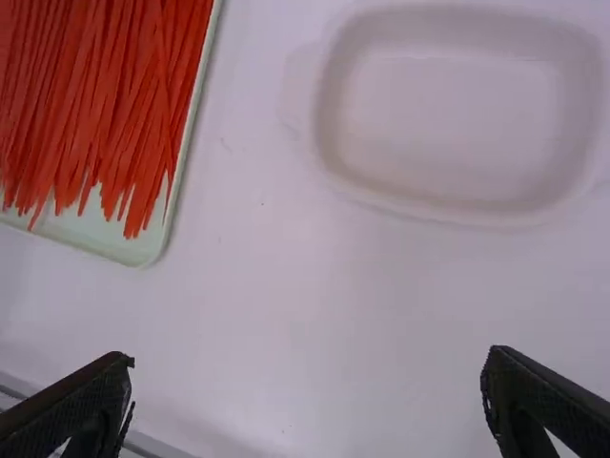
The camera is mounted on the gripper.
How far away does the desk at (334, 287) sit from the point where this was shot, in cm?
It's about 31.1 cm away.
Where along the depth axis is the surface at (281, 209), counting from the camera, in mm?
Roughly 319 mm from the viewpoint.
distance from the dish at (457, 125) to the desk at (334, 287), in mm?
Close to 160 mm.
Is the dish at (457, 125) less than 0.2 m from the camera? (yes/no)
no
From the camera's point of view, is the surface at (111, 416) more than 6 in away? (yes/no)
no
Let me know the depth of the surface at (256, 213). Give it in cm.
It's about 32.4 cm away.
